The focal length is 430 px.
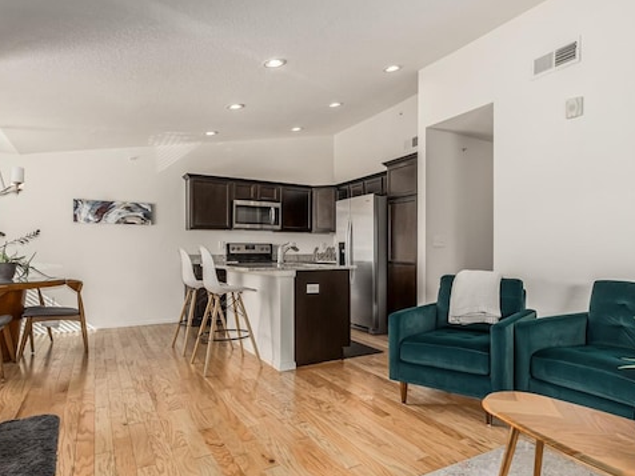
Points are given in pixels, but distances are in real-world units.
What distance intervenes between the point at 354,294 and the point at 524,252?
264 cm

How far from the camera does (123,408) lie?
10.0 feet

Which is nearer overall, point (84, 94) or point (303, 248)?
point (84, 94)

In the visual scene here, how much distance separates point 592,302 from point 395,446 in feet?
5.23

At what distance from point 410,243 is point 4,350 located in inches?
167

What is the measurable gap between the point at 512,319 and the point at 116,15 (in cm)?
305

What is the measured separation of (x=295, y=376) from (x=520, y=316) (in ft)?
6.23

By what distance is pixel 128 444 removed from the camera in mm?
2495

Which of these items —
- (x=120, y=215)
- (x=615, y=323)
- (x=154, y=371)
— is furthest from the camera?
(x=120, y=215)

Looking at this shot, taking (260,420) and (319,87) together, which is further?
(319,87)

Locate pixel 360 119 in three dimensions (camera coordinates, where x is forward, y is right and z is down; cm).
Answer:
(627, 65, -173)

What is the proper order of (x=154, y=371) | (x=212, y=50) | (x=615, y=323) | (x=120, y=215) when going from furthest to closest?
(x=120, y=215), (x=154, y=371), (x=212, y=50), (x=615, y=323)

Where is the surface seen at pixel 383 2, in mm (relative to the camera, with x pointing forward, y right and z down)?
(2881, 450, -1586)

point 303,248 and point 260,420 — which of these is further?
point 303,248

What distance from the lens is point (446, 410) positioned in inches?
113

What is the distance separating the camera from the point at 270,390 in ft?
11.0

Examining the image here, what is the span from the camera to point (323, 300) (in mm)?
4130

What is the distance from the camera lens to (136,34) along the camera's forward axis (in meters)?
2.92

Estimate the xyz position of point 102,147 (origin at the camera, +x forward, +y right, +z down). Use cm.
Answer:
(597, -282, -120)

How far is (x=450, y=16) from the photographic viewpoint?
327cm

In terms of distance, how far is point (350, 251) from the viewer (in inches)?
226

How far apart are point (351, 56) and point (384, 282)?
2708 mm

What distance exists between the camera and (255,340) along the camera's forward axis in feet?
14.4
